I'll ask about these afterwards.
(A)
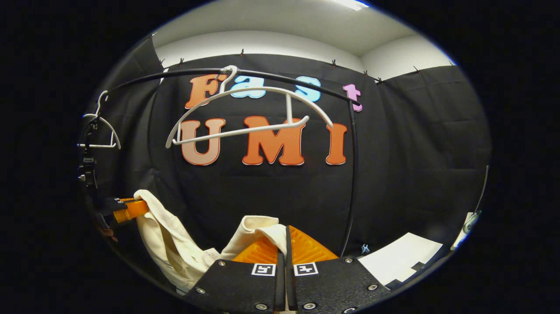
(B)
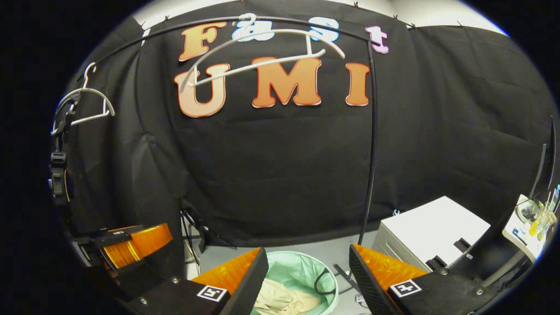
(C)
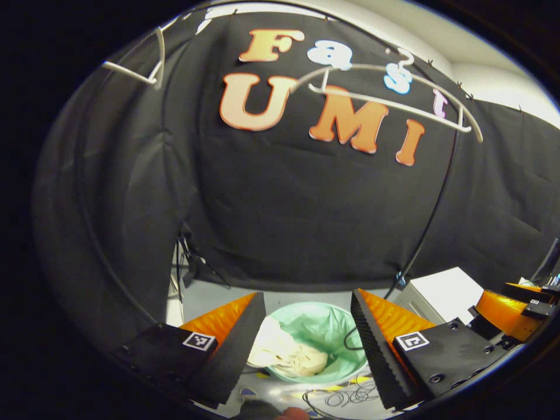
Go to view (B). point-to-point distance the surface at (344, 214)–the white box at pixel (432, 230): 77.8 centimetres
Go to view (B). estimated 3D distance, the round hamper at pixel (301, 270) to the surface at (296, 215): 63.0 centimetres
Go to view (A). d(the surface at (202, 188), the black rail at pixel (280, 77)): 85.8 centimetres
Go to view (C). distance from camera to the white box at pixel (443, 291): 52.6 centimetres
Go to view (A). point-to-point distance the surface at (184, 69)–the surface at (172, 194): 95.5 centimetres
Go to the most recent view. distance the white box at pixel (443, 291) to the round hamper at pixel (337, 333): 53.9 centimetres
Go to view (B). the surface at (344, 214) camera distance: 121.6 centimetres
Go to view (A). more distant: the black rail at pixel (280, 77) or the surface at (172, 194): the surface at (172, 194)
